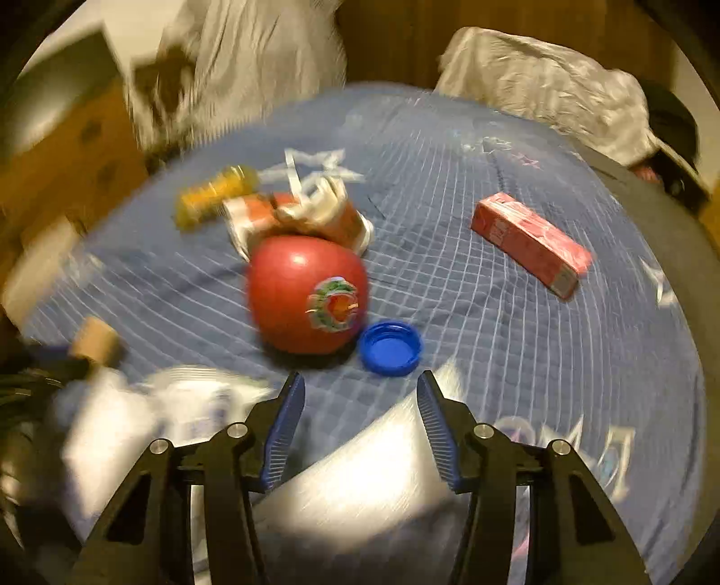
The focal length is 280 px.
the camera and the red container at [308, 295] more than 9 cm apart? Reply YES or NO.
YES.
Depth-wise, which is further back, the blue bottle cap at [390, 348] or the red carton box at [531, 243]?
The red carton box.
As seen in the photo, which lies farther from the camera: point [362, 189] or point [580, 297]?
Point [362, 189].
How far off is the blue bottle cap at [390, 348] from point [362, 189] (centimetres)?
23.3 cm.
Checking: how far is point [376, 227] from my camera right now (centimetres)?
28.4 cm.
